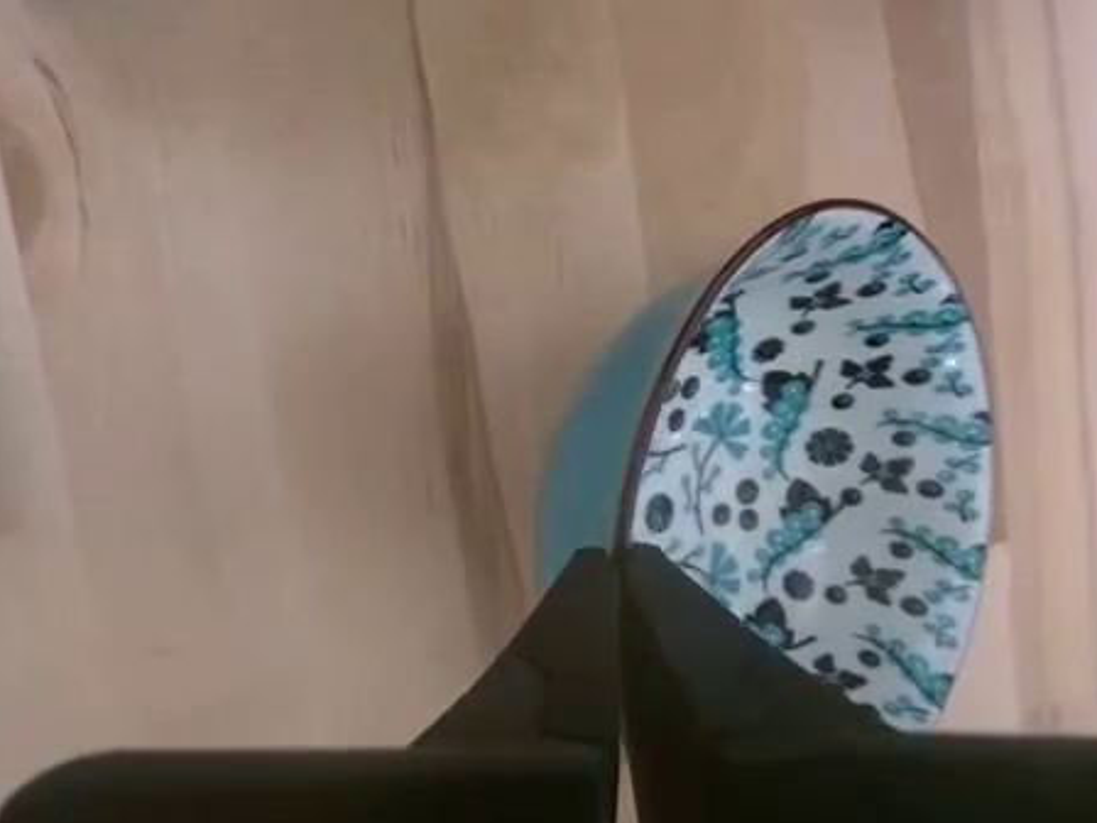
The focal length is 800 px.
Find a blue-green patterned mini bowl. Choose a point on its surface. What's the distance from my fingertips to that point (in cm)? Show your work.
Where the fingertips would meet: pixel (615, 582), depth ≈ 10.9 cm
Blue-green patterned mini bowl: pixel (775, 442), depth ≈ 18.2 cm
Forward = object depth − fingertip depth = 18.2 − 10.9 = 7.3 cm
Right of the fingertips ≈ 4.3 cm
Down from the fingertips ≈ -2.0 cm
Total distance = √(forward² + right² + down²) = √(7.3² + 4.3² + (-2.0)²) = 8.7 cm
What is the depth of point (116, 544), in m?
0.177
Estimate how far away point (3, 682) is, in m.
0.176
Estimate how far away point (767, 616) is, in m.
0.179
